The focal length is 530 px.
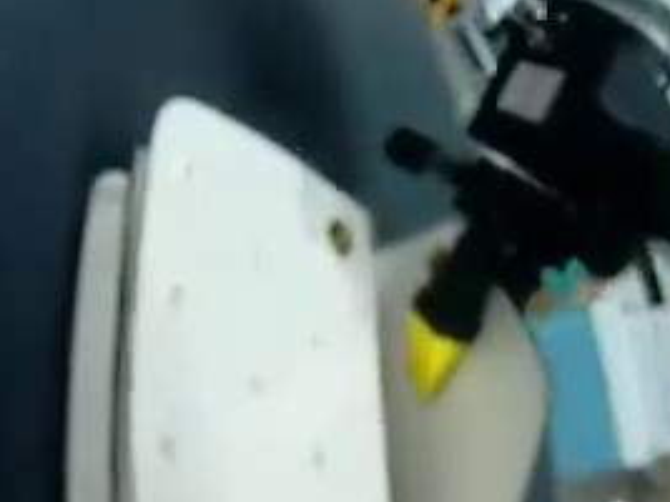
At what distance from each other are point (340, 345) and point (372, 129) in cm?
24.9

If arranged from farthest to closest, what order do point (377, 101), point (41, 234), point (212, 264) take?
point (377, 101) → point (41, 234) → point (212, 264)

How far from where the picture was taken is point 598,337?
1.562 meters

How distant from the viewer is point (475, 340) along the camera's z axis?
0.231 meters

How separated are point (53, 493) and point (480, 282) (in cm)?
18.9

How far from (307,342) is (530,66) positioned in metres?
0.144

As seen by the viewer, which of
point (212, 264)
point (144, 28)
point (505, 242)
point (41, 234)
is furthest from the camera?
point (144, 28)

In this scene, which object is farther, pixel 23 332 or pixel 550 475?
pixel 550 475

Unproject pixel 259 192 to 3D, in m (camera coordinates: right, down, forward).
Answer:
(-0.028, -0.023, 0.204)

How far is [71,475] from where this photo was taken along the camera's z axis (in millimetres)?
154

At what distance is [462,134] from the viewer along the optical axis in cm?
56.2

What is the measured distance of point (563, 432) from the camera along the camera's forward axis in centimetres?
161.0

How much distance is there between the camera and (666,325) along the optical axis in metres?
1.477

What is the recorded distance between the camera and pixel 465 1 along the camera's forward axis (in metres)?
3.480

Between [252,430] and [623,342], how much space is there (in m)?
1.699

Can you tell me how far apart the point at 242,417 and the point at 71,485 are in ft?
0.217

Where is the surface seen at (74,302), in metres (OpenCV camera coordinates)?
(-0.101, 0.016, 0.192)

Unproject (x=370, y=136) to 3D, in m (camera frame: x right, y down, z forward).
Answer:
(0.028, -0.089, 0.408)

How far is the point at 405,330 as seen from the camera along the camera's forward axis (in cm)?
26.6

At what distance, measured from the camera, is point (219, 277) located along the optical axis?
0.567ft

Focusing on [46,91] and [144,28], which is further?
[144,28]

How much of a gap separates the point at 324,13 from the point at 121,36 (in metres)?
0.230

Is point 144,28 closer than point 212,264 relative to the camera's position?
No
